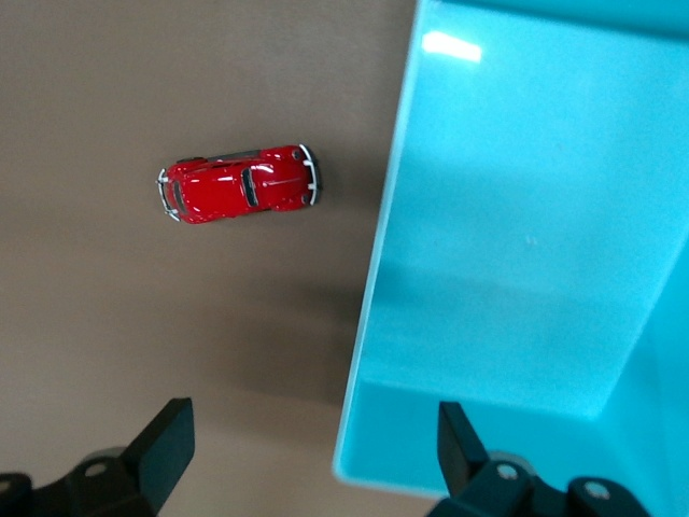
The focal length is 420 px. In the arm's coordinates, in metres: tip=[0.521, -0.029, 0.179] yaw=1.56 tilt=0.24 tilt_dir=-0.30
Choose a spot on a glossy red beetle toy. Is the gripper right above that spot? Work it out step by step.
Glossy red beetle toy: at (226, 185)
Going straight down, the gripper lands at: (346, 260)
Error right in the image ≈ -0.077 m
Error up in the image ≈ 0.065 m
Image right, in the arm's axes = (cos(yaw), sin(yaw)) = (cos(1.56), sin(1.56)) = (0.011, 1.000)
Image up, in the arm's axes = (-sin(yaw), cos(yaw)) = (-1.000, 0.011)
Move = error right · image right + error up · image up = -0.077 · (0.011, 1.000) + 0.065 · (-1.000, 0.011) = (-0.066, -0.076) m
New position = tip + move = (0.521, -0.029) + (-0.066, -0.076) = (0.455, -0.105) m
Length of the move = √((-0.066)² + (-0.076)²) = 0.101 m
Lined up (within 0.02 m)? 0.101 ≥ 0.02, so no
